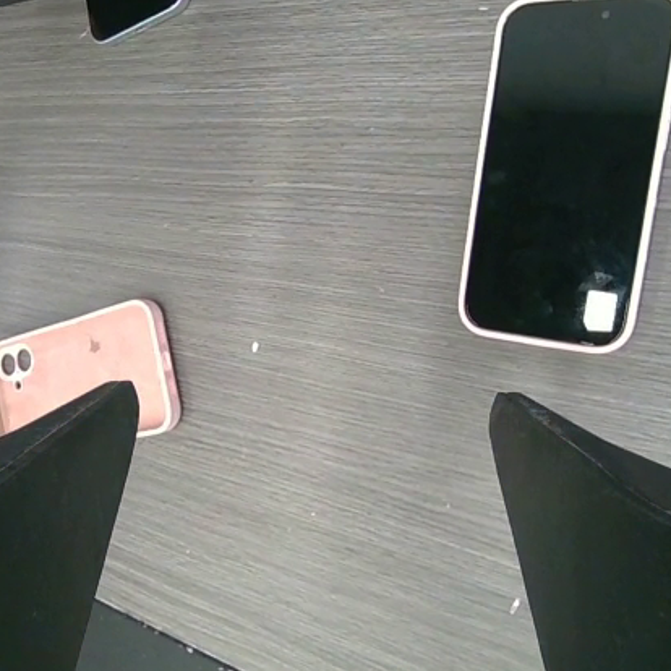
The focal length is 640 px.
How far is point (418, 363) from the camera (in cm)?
31.5
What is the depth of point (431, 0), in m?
0.306
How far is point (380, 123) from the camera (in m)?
0.320
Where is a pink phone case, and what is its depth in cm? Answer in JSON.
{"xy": [36, 371], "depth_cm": 43.5}
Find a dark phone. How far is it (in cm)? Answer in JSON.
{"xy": [584, 67], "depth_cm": 26.6}
